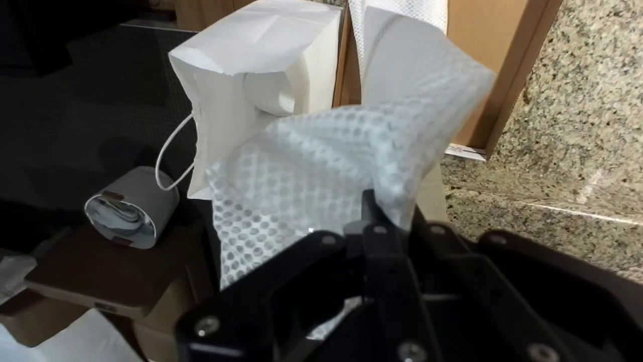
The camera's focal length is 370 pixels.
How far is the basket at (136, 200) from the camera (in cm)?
205.6
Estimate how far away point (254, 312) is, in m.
0.090
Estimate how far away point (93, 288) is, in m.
1.868
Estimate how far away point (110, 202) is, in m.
1.947
